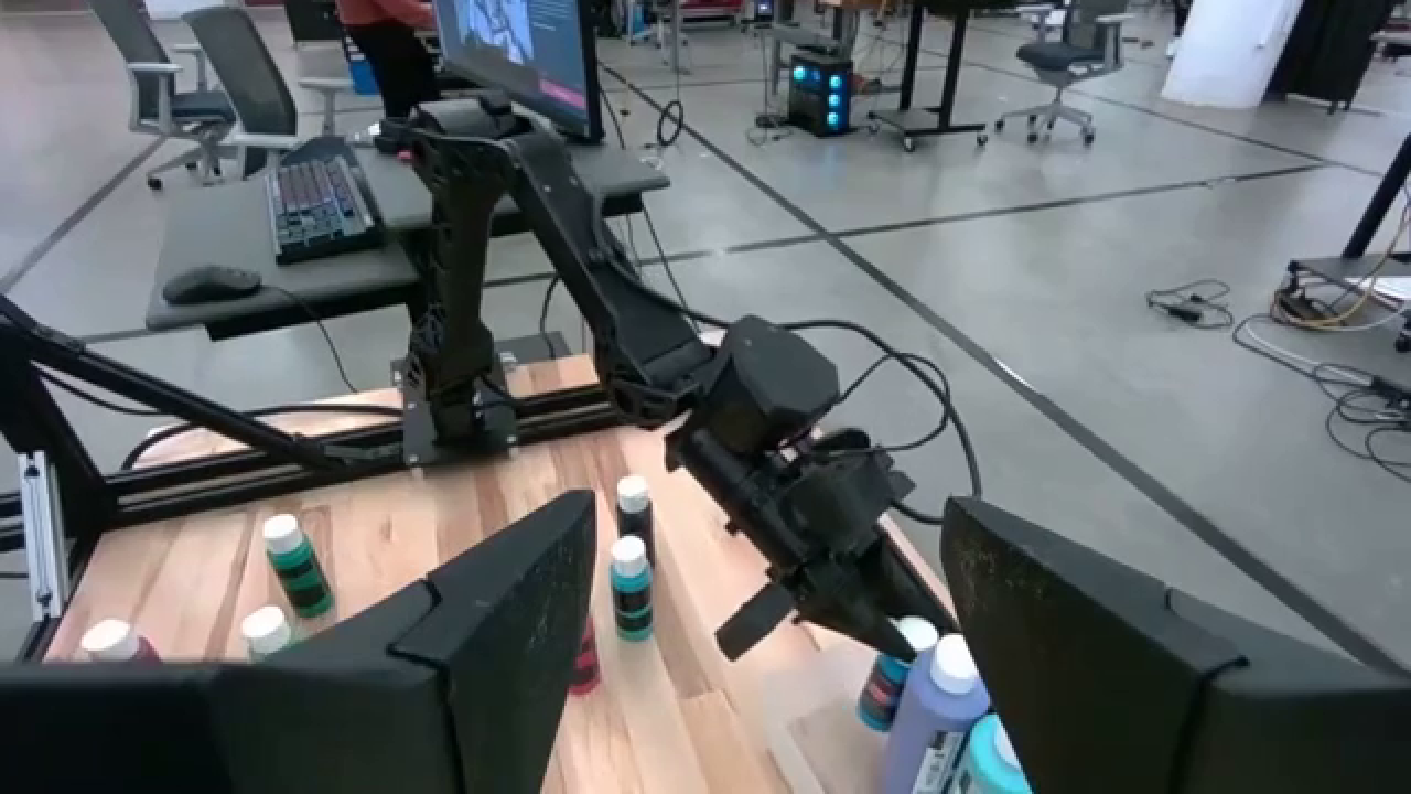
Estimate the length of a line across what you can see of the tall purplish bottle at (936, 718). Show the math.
Actual span ≈ 4.2 cm
Opposite edges: (900, 706), (969, 729)
Span in the image = √((969 - 900)² + (729 - 706)²) = 73 px
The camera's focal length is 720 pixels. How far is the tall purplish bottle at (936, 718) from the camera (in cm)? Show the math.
Distance = focal length · actual span / span in the image = 720 · 4.2 / 73 = 41.4 cm
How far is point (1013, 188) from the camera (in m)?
4.187
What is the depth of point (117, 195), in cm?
396.6
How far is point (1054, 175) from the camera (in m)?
4.372
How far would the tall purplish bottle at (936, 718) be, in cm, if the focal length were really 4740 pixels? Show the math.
Distance = focal length · actual span / span in the image = 4740 · 4.2 / 73 = 272.7 cm
